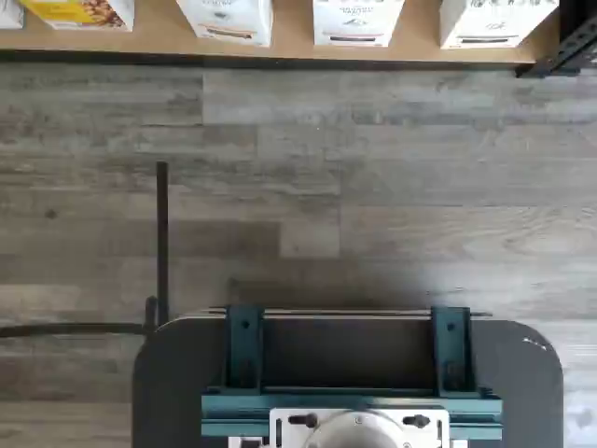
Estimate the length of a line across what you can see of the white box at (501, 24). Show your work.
Physical size ≈ 14.4 cm
Edges: (440, 24), (539, 24)
Apparent size = 539 − 440 = 99 px
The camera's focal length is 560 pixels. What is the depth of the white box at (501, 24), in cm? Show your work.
Distance = focal length × physical size ÷ apparent size = 560 × 14.4 ÷ 99 = 81.5 cm
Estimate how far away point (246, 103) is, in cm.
99.6
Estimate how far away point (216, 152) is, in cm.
99.5
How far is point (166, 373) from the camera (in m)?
0.666
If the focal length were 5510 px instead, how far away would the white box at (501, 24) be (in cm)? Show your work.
Distance = focal length × physical size ÷ apparent size = 5510 × 14.4 ÷ 99 = 801.5 cm
